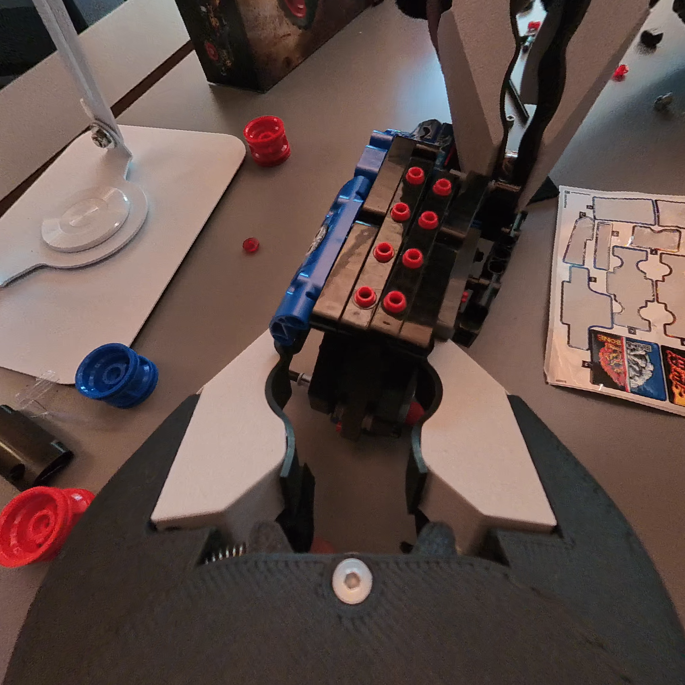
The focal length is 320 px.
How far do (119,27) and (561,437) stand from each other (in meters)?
0.63

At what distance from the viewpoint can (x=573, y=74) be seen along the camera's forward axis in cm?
11.0

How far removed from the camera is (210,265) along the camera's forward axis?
223mm

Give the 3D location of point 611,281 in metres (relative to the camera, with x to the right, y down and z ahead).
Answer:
(0.151, -0.033, 0.178)

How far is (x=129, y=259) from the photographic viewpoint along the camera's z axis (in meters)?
0.23

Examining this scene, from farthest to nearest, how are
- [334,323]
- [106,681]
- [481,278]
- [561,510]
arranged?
[481,278] → [334,323] → [561,510] → [106,681]

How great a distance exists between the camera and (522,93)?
0.515ft

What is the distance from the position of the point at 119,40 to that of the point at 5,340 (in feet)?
1.31

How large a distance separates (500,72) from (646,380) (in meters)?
0.15

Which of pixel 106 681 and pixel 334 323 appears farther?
pixel 334 323

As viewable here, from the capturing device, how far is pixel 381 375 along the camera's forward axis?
112 millimetres

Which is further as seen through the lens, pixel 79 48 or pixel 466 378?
pixel 79 48

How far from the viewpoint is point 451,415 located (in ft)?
0.27

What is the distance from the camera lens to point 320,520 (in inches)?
5.62

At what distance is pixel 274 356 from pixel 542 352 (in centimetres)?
13.9

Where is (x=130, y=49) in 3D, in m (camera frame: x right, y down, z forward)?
(-0.236, -0.326, 0.390)

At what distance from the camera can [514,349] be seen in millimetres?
168
